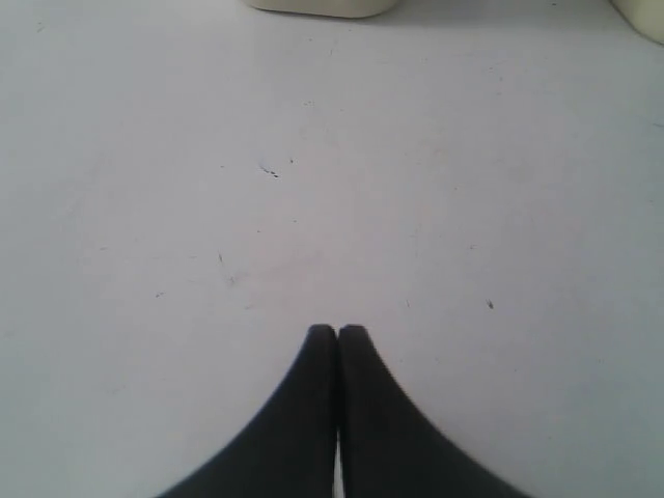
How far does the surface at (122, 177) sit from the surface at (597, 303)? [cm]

27.1 centimetres

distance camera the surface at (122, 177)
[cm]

30.9 centimetres

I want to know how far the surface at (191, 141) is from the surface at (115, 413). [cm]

17.9 centimetres

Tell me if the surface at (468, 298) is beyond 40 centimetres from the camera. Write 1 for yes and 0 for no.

0

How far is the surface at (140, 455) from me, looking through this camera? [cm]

20.3 centimetres

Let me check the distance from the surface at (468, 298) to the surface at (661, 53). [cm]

31.4 centimetres

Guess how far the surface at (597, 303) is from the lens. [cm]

25.7 centimetres

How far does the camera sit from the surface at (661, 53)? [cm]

42.1 centimetres

